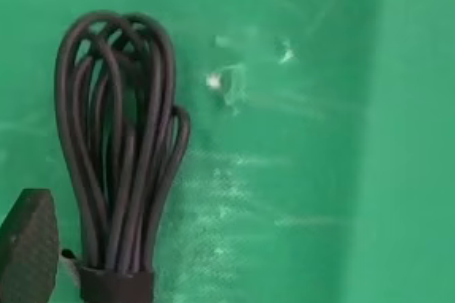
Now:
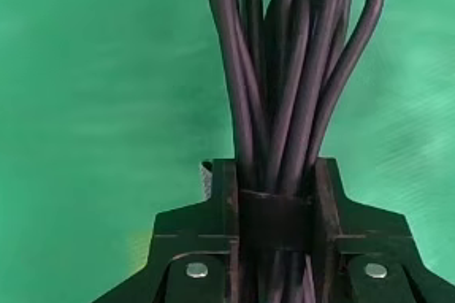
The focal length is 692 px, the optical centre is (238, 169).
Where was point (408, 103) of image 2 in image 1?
[197, 219]
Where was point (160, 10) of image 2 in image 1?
out of view
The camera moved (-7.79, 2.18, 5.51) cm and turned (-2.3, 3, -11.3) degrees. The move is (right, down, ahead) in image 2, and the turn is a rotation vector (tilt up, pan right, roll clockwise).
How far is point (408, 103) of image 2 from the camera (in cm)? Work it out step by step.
In image 1: (197, 219)
Lens distortion: small
Without the rotation = (197, 219) rotated by (2.3, -3, 11.3) degrees = (155, 179)
Parallax in x = 155 − 408 = -253 px
Pixels from centre = 155 − 238 = -83 px
Depth = (focal length × move right − pixels from centre × move ahead) / parallax = (692 × (-7.79) − (-83) × 5.51) / (-253) = (-5390.68 − (-457.33)) / (-253) = -4933.35 / (-253) = 19.5 cm
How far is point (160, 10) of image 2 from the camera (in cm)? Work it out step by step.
In image 1: out of view, so can't triangulate
Depth ≈ 19.3 cm
